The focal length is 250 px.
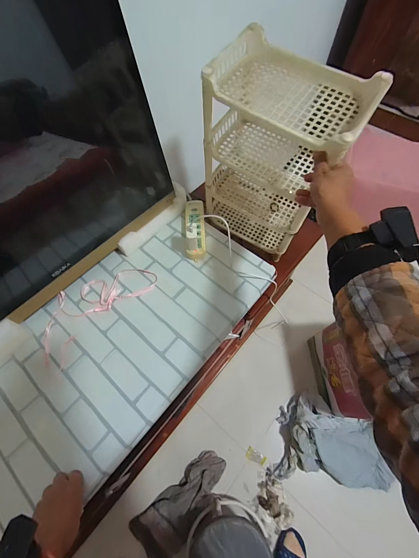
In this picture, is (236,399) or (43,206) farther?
(43,206)

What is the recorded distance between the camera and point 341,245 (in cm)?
33.4

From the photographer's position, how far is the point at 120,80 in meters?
0.658

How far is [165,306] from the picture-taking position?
2.067ft

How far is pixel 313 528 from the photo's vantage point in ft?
2.812

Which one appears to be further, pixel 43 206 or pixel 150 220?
pixel 43 206

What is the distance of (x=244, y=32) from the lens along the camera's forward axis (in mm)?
455

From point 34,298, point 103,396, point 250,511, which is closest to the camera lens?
point 103,396

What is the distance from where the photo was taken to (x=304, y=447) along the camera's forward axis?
35.51 inches

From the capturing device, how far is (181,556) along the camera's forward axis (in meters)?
0.839

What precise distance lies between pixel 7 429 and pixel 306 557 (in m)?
0.991

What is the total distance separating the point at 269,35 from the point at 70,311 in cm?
155.5

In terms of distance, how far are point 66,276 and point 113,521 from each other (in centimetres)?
87.1

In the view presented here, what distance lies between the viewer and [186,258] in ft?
2.261

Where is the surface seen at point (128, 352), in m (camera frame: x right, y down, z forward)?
(-0.186, 0.168, 0.577)

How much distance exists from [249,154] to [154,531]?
1.209 metres

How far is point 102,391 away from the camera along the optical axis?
53.7 centimetres

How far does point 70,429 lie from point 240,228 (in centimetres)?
67.3

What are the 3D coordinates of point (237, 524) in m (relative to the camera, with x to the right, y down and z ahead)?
(0.083, 0.734, 0.751)

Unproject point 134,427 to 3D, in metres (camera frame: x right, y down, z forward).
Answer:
(-0.152, 0.300, 0.509)

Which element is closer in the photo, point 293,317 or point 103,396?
point 103,396

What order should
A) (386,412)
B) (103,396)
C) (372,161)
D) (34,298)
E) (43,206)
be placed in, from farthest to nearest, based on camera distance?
1. (43,206)
2. (372,161)
3. (34,298)
4. (103,396)
5. (386,412)

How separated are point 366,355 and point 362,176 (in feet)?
3.976
